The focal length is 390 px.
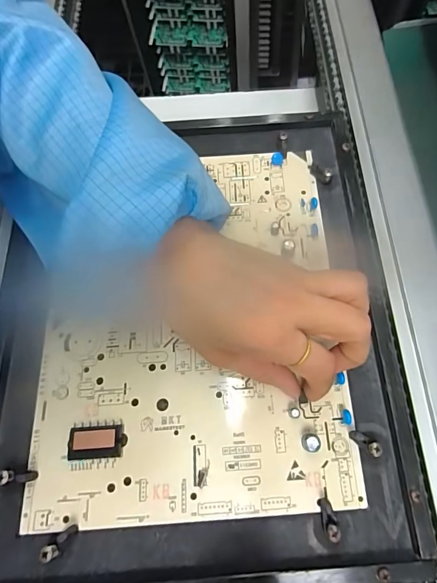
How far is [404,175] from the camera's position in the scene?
0.980 feet

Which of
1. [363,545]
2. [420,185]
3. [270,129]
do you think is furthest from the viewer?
[270,129]

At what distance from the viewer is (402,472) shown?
9.11 inches

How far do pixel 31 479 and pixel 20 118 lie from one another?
0.220 metres

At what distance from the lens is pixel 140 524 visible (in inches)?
9.77

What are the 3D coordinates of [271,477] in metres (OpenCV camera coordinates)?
(0.035, 0.113, 0.249)

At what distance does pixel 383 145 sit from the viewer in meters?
0.308

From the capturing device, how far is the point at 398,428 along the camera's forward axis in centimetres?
24.0

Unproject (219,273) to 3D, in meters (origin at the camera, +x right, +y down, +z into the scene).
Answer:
(0.002, -0.011, 0.214)

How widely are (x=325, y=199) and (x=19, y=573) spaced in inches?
12.38

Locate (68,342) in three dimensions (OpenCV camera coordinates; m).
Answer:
(-0.103, 0.034, 0.286)

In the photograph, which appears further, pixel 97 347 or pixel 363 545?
pixel 97 347

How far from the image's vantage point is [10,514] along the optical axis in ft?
0.846

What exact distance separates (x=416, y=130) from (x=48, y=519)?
1.269ft

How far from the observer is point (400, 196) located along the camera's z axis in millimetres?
294

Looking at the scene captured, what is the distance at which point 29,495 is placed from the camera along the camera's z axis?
260 mm

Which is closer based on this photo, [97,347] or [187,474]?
[187,474]

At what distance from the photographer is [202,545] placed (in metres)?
0.241

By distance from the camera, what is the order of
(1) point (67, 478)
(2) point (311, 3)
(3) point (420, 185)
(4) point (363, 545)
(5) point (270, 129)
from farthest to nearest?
(2) point (311, 3) > (5) point (270, 129) > (3) point (420, 185) > (1) point (67, 478) > (4) point (363, 545)

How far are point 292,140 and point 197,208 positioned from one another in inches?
6.34

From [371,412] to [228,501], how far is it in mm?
105

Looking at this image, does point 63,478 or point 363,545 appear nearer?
point 363,545

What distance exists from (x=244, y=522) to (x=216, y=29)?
68.8 cm
